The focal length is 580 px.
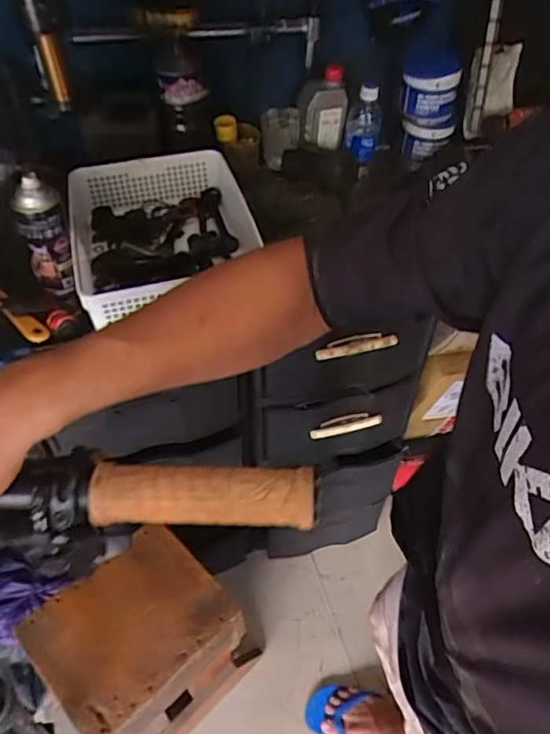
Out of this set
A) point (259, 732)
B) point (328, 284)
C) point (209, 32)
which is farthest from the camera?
point (259, 732)

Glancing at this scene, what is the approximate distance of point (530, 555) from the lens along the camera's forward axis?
0.295 m

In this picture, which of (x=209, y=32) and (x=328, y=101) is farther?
(x=328, y=101)

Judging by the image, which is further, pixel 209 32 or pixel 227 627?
pixel 227 627

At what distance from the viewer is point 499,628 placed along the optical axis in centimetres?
35.1

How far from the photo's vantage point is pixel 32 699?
4.045 ft

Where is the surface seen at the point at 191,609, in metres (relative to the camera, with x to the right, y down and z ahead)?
(-0.147, 0.427, 1.021)

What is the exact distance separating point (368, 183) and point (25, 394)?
0.914 metres

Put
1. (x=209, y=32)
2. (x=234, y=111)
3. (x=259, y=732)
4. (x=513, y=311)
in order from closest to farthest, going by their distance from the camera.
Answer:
(x=513, y=311)
(x=209, y=32)
(x=234, y=111)
(x=259, y=732)

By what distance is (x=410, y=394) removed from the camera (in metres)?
1.122

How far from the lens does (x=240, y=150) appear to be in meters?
1.034

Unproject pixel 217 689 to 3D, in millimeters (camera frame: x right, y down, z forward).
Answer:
(-120, 672, 1208)

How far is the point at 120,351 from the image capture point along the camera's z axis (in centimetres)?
35.5

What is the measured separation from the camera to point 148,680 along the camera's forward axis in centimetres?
92.0

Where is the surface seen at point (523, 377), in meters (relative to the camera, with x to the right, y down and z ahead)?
(0.122, 0.005, 0.285)

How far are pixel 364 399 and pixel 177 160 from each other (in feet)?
1.735

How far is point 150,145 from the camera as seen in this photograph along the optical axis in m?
0.929

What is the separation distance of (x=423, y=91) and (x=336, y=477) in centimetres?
74.9

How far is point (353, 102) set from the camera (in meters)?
1.023

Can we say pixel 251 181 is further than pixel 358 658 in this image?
No

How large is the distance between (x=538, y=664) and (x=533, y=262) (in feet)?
0.694

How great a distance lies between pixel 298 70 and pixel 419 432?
0.818m

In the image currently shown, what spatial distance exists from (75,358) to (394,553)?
4.238ft
